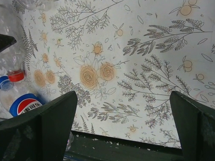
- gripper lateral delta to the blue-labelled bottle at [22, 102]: 20.8 cm left.
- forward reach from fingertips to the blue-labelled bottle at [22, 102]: 9.5 cm.
